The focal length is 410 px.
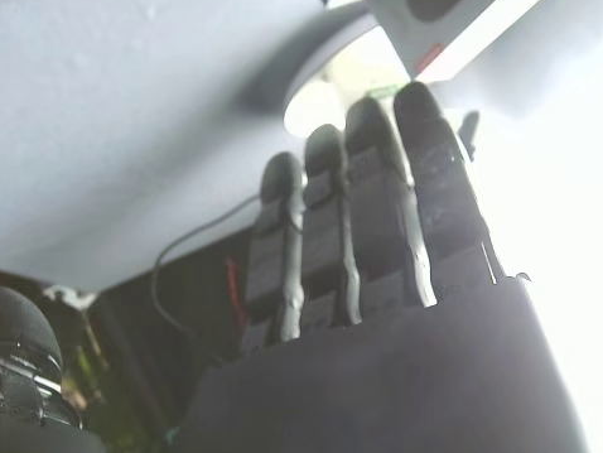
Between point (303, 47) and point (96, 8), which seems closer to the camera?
point (96, 8)

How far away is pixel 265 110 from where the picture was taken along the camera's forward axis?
1.444 ft

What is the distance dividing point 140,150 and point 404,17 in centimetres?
26.3

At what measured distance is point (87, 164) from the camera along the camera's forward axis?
382 millimetres

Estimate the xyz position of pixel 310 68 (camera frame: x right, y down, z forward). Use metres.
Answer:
(0.008, -0.133, 0.366)

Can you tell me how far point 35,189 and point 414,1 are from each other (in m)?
0.340

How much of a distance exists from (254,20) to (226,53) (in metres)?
0.034

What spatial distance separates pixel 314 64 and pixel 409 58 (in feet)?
0.420

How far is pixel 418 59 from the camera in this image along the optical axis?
25.0 centimetres

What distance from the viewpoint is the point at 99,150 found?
0.369 metres

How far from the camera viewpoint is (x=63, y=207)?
0.434m

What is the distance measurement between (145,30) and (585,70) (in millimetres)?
459

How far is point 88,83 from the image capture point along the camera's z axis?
0.289 metres

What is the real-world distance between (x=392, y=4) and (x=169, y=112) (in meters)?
0.202

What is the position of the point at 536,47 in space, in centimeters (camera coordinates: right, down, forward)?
(26.9, -20.4, 48.7)

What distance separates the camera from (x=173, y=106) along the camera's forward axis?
0.360 meters

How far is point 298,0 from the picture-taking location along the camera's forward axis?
31.3 centimetres

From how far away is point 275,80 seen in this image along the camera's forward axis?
39.6 centimetres

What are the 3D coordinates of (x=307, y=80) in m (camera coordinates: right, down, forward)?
(0.005, -0.125, 0.370)
